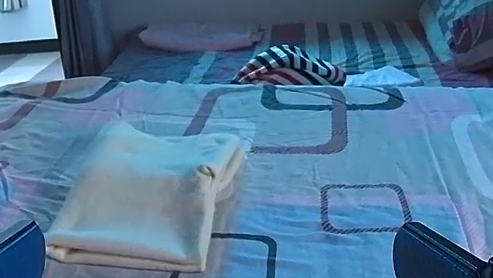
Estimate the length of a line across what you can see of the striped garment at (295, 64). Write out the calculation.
True size ≈ 27.0 cm
Opposite edges: (246, 64), (338, 65)
Apparent size = √((338 − 246)² + (65 − 64)²) = 92 px
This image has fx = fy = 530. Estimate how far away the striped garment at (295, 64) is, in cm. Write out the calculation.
Depth = focal length × true size ÷ apparent size = 530 × 27.0 ÷ 92 = 155.5 cm
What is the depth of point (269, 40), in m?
2.252
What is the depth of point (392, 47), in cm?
202.4
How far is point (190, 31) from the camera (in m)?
2.331
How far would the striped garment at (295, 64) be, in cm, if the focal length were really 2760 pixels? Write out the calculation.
Depth = focal length × true size ÷ apparent size = 2760 × 27.0 ÷ 92 = 810.0 cm
